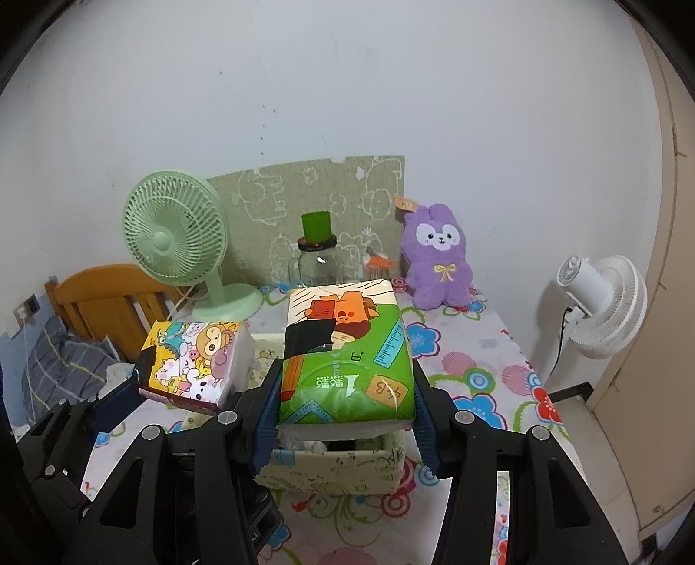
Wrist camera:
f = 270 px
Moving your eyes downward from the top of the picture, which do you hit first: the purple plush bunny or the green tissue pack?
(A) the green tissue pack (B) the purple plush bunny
(B)
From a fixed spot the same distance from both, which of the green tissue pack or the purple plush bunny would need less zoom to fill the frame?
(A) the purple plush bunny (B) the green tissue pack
(A)
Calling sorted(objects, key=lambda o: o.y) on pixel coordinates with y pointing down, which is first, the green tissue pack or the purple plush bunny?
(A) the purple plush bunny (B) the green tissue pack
(A)
